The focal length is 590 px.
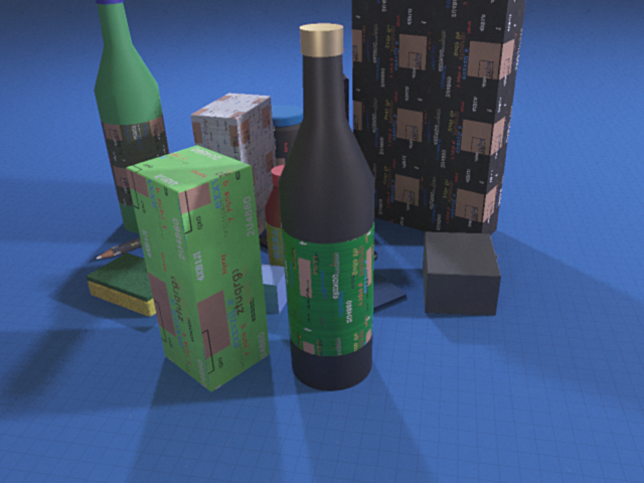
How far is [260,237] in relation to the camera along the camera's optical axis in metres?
0.755

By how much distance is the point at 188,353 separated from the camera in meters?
0.527

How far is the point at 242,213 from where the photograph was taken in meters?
0.481

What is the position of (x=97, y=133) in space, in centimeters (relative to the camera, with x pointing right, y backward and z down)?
(-44.4, -117.3, -21.3)

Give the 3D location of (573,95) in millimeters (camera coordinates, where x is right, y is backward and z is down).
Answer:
(579, -1329, -338)

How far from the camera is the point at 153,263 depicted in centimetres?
50.7

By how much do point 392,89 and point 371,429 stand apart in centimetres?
41.5

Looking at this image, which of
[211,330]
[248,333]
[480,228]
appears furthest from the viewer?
[480,228]

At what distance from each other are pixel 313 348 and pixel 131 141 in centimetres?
39.0

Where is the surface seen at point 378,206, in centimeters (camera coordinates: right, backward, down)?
(7.8, -80.0, -4.8)

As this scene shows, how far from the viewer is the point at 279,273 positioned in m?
0.626

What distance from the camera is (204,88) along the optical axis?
1.465m

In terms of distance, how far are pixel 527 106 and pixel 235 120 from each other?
0.818 metres

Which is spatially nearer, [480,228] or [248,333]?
[248,333]

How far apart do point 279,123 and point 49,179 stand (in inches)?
15.62

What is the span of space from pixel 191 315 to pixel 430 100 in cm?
38.3

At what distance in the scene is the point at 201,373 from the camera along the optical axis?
0.523m

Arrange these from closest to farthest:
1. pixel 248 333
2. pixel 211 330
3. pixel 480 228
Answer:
pixel 211 330 < pixel 248 333 < pixel 480 228

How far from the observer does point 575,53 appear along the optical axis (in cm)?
171.7

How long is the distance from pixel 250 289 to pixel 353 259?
10.9 cm

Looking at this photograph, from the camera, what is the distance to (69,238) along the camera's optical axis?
2.583 ft
